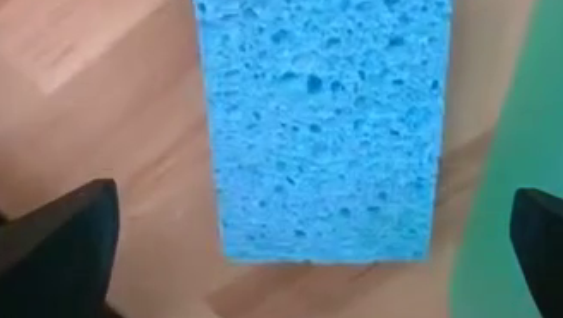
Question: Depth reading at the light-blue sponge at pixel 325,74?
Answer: 140 mm

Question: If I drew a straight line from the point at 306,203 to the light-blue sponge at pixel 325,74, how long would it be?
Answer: 40 mm

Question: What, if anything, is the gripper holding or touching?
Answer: The gripper does not appear to be holding anything, as its jaws are open.

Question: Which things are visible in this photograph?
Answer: A blue sponge, a green object or surface at the right, a wooden surface and the black jaws of a gripper are visible.

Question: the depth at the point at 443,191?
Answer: 177 mm

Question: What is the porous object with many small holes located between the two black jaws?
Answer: It is a sponge.

